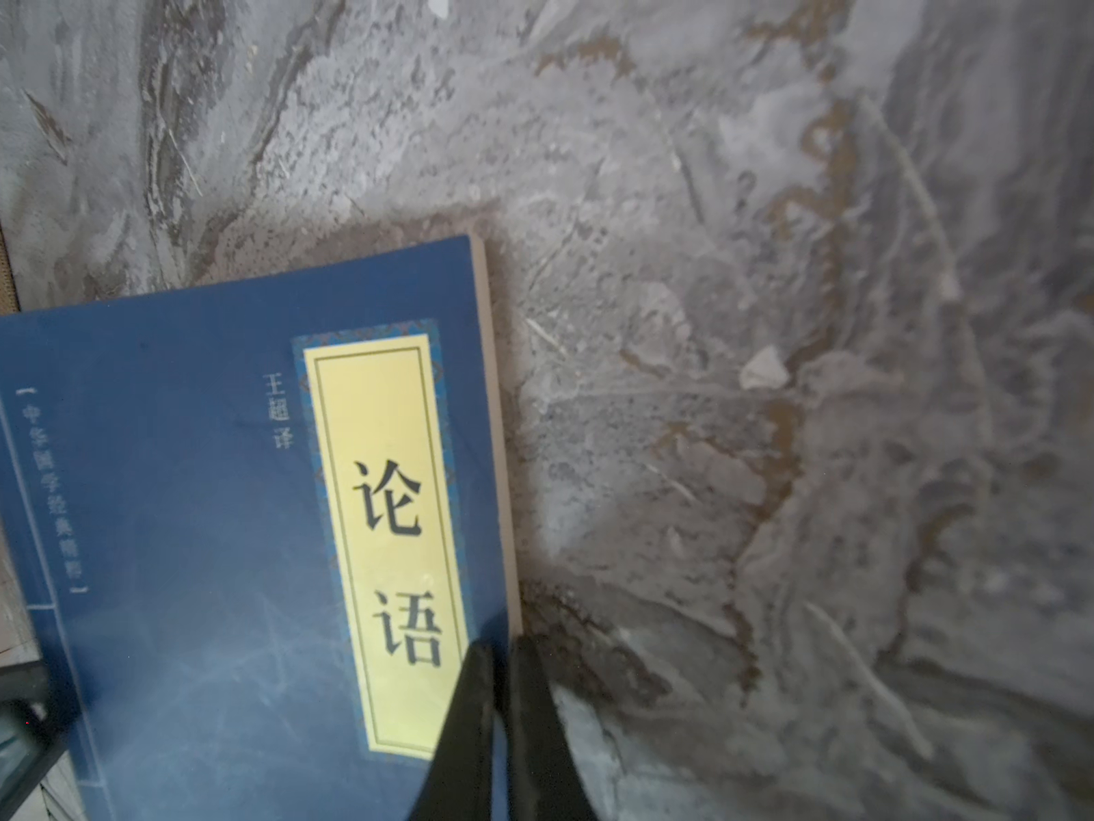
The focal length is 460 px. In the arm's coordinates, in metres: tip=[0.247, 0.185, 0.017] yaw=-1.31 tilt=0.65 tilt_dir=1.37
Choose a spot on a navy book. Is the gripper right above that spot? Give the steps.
Navy book: at (244, 457)
Where the gripper would land: (528, 645)
Error right in the image ≈ -0.056 m
Error up in the image ≈ 0.038 m
Image right, in the arm's axes = (cos(yaw), sin(yaw)) = (cos(-1.31), sin(-1.31)) = (0.258, -0.966)
Image up, in the arm's axes = (-sin(yaw), cos(yaw)) = (0.966, 0.258)
Move = error right * image right + error up * image up = -0.056 * (0.258, -0.966) + 0.038 * (0.966, 0.258) = (0.022, 0.064) m
New position = tip + move = (0.247, 0.185) + (0.022, 0.064) = (0.269, 0.249) m
Length of the move = sqrt(0.022^2 + 0.064^2) = 0.068 m
Lined up (within 0.02 m)? 0.068 >= 0.02, so no
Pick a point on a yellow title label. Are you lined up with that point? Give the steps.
Yellow title label: at (372, 380)
Where the gripper would land: (528, 645)
Error right in the image ≈ -0.025 m
Error up in the image ≈ 0.055 m
Image right, in the arm's axes = (cos(yaw), sin(yaw)) = (cos(-1.31), sin(-1.31)) = (0.258, -0.966)
Image up, in the arm's axes = (-sin(yaw), cos(yaw)) = (0.966, 0.258)
Move = error right * image right + error up * image up = -0.025 * (0.258, -0.966) + 0.055 * (0.966, 0.258) = (0.047, 0.038) m
New position = tip + move = (0.247, 0.185) + (0.047, 0.038) = (0.294, 0.223) m
Length of the move = sqrt(0.047^2 + 0.038^2) = 0.060 m
Lined up (within 0.02 m)? 0.060 >= 0.02, so no
